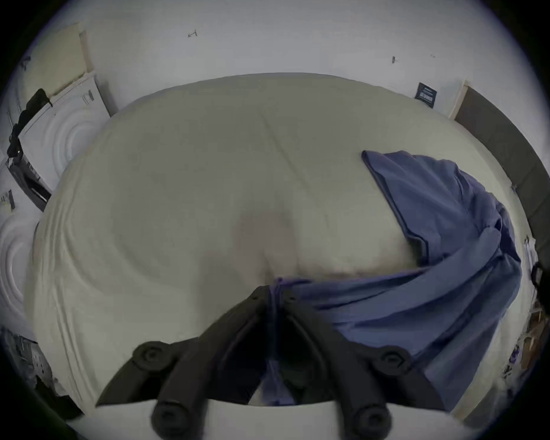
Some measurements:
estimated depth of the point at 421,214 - 146mm
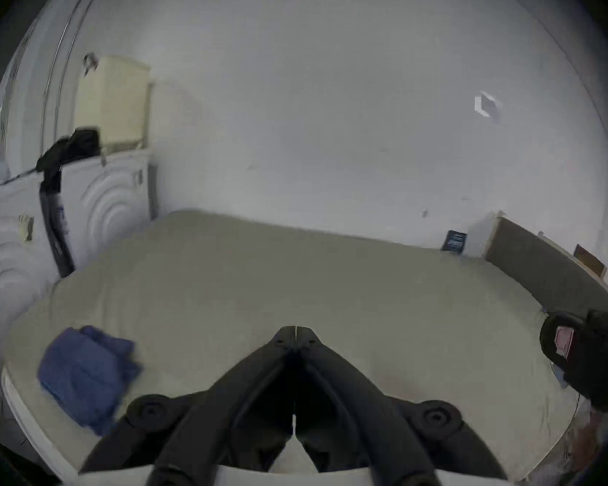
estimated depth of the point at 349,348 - 401mm
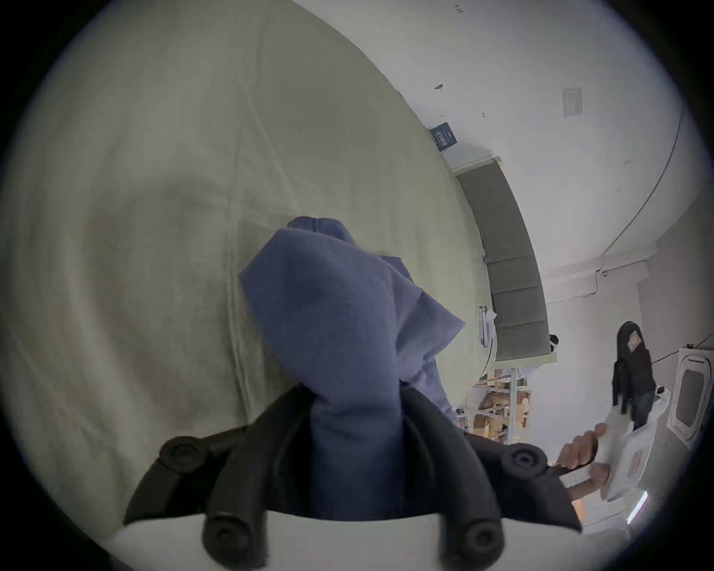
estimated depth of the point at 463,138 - 908mm
